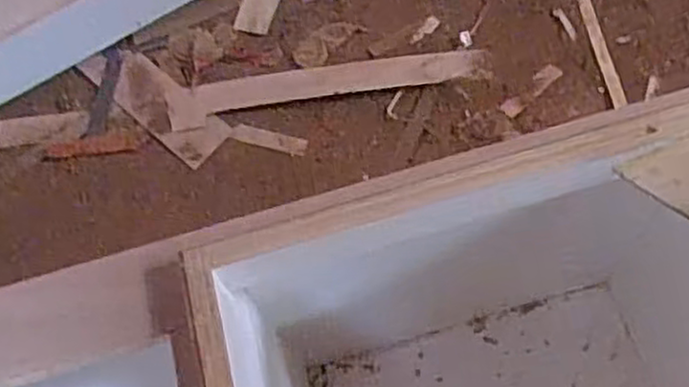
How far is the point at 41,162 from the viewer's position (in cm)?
93.8

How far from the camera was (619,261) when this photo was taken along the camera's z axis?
776 mm

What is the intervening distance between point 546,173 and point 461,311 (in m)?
0.178

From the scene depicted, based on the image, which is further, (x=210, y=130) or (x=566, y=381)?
(x=210, y=130)

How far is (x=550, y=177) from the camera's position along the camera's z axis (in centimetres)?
80.6

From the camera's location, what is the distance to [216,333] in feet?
1.319

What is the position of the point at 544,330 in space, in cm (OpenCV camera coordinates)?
(21.0, 14.4, 77.4)

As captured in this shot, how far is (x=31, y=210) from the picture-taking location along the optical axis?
937mm

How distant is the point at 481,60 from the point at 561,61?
3.95 inches

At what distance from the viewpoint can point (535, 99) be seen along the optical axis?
3.021 feet

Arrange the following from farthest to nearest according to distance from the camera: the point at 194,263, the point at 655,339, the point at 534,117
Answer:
the point at 534,117 → the point at 655,339 → the point at 194,263

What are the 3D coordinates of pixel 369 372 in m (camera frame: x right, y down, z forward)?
(0.026, 0.185, 0.765)

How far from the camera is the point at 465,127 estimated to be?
3.037 feet

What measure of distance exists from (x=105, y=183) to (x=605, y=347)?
62.2 cm

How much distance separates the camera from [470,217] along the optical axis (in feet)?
2.649

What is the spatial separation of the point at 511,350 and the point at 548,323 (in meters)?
0.049

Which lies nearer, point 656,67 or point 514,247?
point 514,247

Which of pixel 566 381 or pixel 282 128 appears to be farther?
pixel 282 128

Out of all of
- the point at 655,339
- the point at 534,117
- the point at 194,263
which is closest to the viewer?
the point at 194,263

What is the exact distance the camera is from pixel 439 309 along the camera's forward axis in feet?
2.581

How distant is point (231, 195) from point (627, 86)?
51.3 centimetres

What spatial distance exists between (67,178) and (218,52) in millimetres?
252

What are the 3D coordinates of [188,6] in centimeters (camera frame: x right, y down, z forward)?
(-20.8, -25.1, 98.9)
